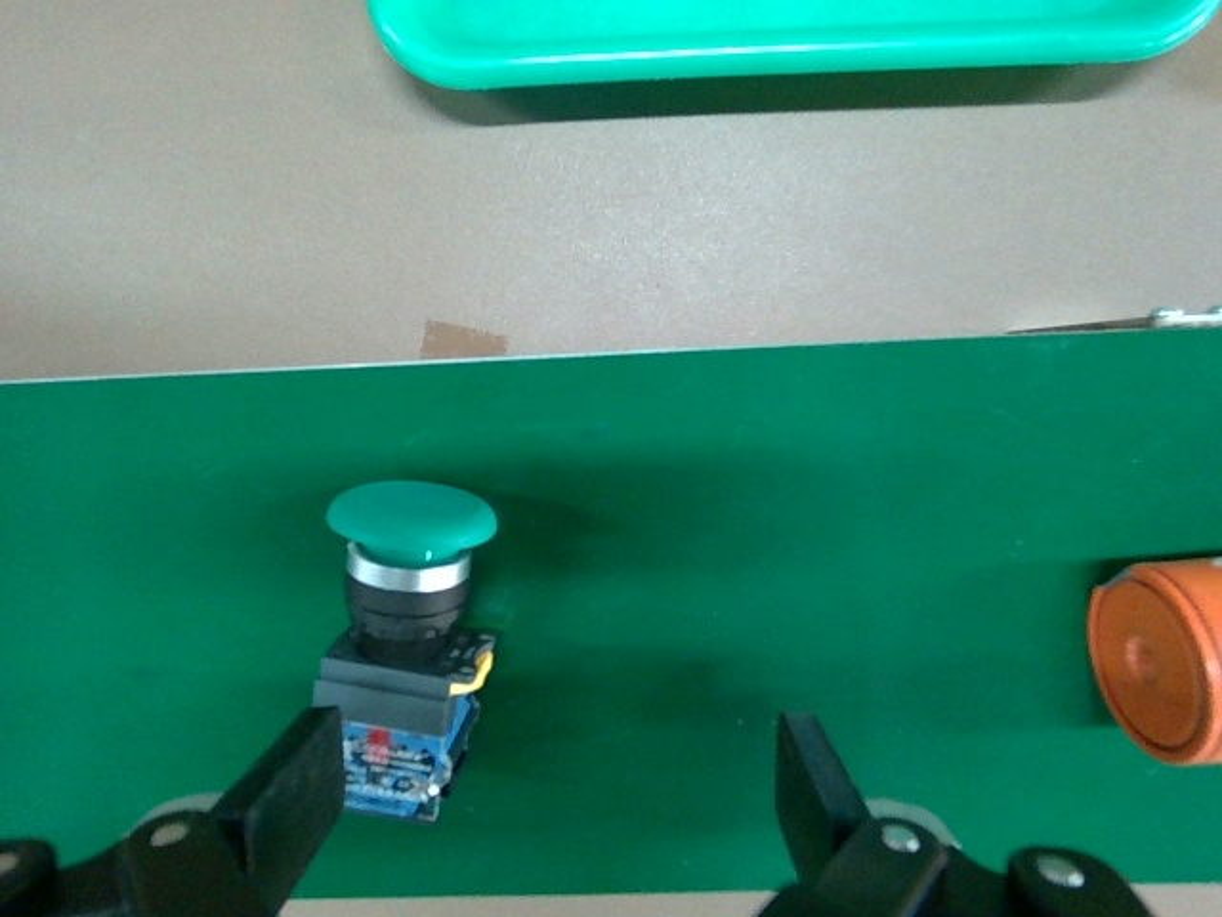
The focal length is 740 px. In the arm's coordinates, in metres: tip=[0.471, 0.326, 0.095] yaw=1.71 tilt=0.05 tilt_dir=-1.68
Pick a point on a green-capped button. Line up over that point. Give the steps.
Green-capped button: at (409, 524)
Going straight down, the gripper lands at: (580, 673)
Error right in the image ≈ -0.038 m
Error up in the image ≈ 0.045 m
Image right, in the arm's axes = (cos(yaw), sin(yaw)) = (cos(1.71), sin(1.71)) = (-0.139, 0.990)
Image up, in the arm's axes = (-sin(yaw), cos(yaw)) = (-0.990, -0.139)
Move = error right × image right + error up × image up = -0.038 × (-0.139, 0.990) + 0.045 × (-0.990, -0.139) = (-0.039, -0.044) m
Target = tip + move = (0.471, 0.326) + (-0.039, -0.044) = (0.432, 0.282) m
Length of the move = √((-0.039)² + (-0.044)²) = 0.059 m
Already lined up (within 0.02 m)? 0.059 ≥ 0.02, so no
